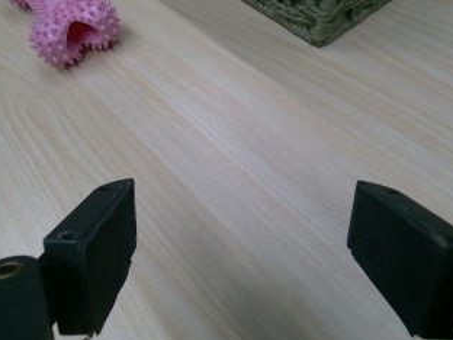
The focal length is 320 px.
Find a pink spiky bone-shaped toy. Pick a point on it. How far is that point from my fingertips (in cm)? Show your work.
Where the fingertips would meet: at (236, 192), depth ≈ 11.2 cm
Pink spiky bone-shaped toy: at (76, 23), depth ≈ 20.5 cm
Forward = object depth − fingertip depth = 20.5 − 11.2 = 9.3 cm
Right of the fingertips ≈ -9.7 cm
Down from the fingertips ≈ -10.5 cm
Total distance = √(forward² + right² + down²) = √(9.3² + (-9.7)² + (-10.5)²) = 17.1 cm
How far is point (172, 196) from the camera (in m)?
0.160
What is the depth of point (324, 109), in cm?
17.6
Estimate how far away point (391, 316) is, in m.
0.124
